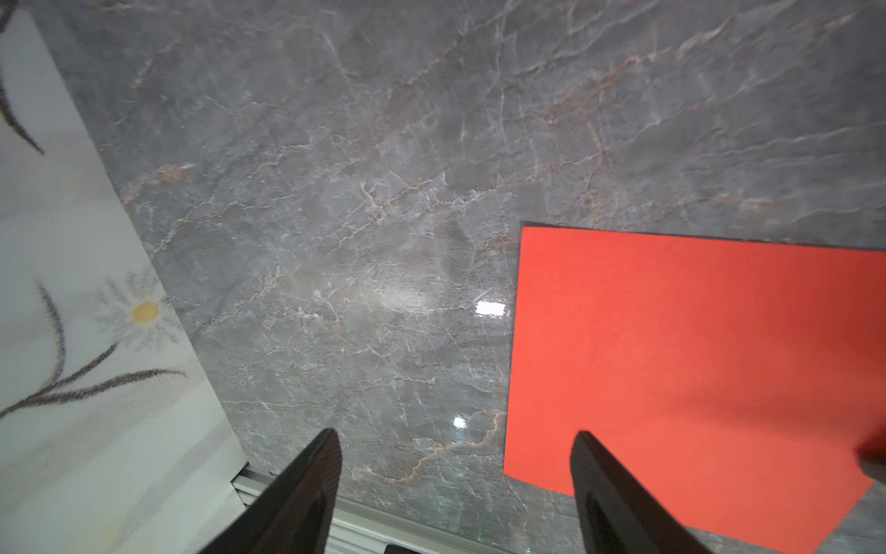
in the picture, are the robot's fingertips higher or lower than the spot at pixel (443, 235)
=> lower
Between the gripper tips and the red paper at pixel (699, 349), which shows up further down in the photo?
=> the gripper tips
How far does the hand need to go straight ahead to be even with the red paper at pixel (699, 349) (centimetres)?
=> about 6.3 centimetres
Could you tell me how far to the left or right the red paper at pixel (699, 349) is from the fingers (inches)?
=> right by 5.0 inches
